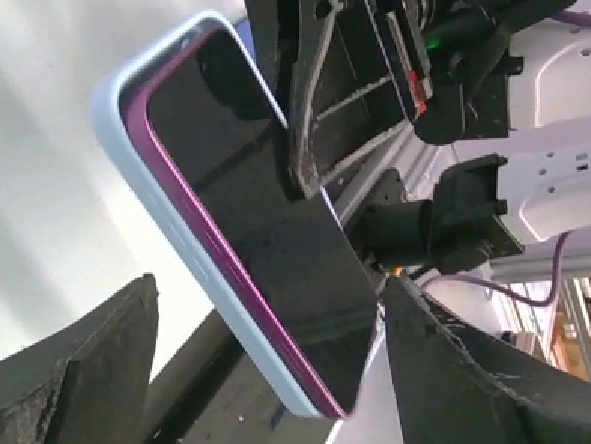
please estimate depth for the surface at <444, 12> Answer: About 32.5 centimeters from the camera.
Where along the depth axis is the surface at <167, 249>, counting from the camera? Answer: It's roughly 37.7 centimeters from the lens.
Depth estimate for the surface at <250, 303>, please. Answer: It's 20.2 centimeters away.
